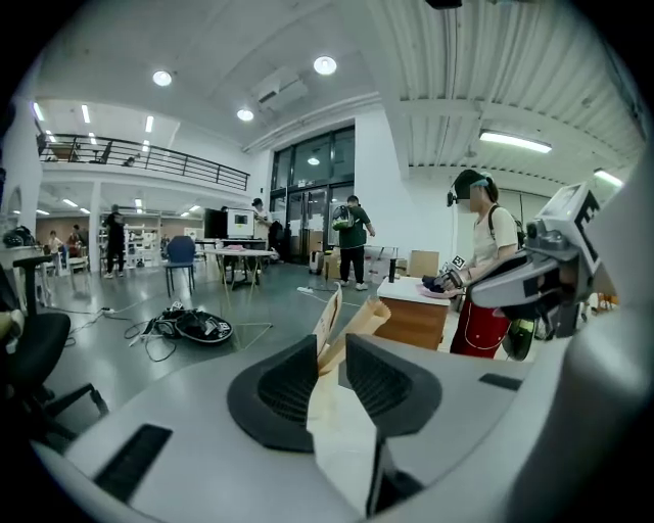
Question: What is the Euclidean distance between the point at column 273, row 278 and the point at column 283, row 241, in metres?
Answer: 2.352 m

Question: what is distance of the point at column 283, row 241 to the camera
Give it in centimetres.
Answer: 505.7 cm

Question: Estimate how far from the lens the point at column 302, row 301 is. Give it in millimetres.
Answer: 1876 mm

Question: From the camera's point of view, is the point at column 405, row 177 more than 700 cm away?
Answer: Nope

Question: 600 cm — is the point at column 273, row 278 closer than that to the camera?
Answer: Yep

